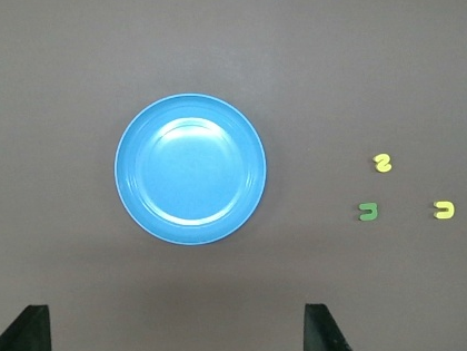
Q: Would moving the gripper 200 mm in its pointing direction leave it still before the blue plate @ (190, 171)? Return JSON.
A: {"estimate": true}
